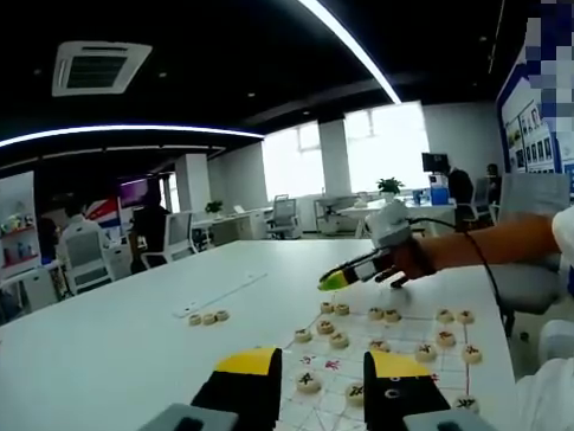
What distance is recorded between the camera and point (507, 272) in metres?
0.848

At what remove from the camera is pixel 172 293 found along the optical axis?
0.629 m

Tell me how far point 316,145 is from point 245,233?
8.077 ft

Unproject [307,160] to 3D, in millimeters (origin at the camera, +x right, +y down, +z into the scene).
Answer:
(429, -1220, 5446)

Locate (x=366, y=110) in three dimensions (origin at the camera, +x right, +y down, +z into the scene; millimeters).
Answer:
(1533, -2143, 4557)

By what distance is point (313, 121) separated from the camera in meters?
5.293

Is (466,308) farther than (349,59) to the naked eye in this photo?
No

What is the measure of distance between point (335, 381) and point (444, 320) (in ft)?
0.644

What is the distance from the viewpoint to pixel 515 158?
258.8 cm

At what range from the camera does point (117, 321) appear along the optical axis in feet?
1.475

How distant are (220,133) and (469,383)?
18.525 feet

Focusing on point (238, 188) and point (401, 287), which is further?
point (238, 188)

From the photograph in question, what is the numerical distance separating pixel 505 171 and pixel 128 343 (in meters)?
5.030

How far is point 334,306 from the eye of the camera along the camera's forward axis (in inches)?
17.25

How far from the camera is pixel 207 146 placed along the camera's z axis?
621.6 centimetres

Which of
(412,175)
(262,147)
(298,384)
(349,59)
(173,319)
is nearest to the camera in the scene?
(298,384)

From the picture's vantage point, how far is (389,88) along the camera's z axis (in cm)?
334.7

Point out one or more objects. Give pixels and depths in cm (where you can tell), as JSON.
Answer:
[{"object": "chessboard", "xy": [327, 415], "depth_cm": 18.5}, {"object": "white table", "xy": [96, 358]}]
